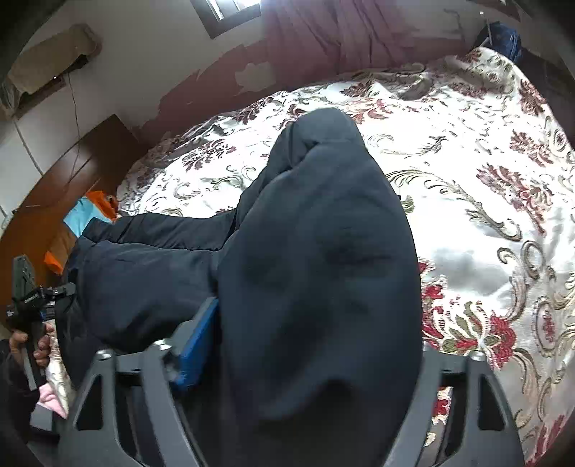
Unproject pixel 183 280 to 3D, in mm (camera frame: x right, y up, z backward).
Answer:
(-73, -26, -138)

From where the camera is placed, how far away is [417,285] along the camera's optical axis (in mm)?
69

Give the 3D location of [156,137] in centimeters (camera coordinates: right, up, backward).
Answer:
(-91.2, 72.1, -119.3)

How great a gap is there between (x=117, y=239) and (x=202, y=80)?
1.142m

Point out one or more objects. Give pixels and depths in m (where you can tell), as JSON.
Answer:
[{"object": "maroon curtain", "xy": [341, 32]}, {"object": "garment", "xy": [323, 251], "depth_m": 0.081}, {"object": "wooden headboard", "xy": [72, 172]}]

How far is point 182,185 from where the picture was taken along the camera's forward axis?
0.461m

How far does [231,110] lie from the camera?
1030 millimetres

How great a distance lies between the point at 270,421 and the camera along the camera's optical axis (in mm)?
61

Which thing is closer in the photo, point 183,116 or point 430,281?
point 430,281

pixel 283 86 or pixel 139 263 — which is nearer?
pixel 139 263

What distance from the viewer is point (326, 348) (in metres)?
0.068

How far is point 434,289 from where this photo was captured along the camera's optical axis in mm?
135

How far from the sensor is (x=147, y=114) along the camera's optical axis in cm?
103.6

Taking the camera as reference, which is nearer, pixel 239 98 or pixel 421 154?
pixel 421 154

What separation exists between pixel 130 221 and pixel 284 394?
0.816ft

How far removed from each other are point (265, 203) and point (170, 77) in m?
1.365

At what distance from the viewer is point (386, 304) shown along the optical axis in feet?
0.212

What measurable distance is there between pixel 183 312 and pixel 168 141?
1.218 metres
